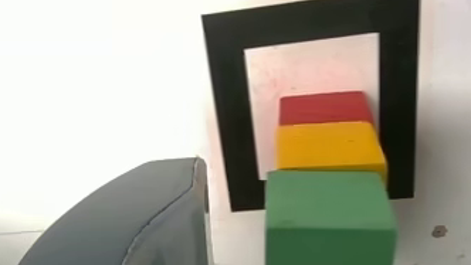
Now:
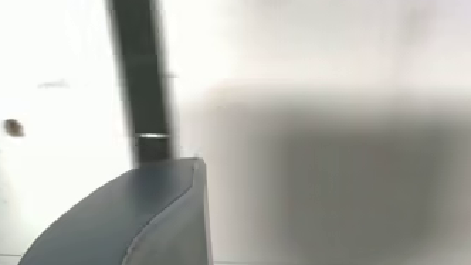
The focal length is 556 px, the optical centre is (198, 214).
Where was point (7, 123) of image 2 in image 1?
out of view
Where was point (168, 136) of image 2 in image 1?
out of view
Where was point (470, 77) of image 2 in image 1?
[99, 66]
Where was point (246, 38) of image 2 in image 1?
out of view
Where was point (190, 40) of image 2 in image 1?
out of view
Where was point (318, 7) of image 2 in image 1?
out of view
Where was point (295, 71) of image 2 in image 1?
out of view
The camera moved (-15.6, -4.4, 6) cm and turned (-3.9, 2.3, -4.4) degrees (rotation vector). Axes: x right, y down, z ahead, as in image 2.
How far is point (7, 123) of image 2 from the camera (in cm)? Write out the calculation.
In image 1: out of view, so can't triangulate
Depth by eye: about 24.5 cm
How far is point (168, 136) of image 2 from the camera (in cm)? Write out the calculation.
In image 1: out of view, so can't triangulate
Depth by eye: about 23.8 cm
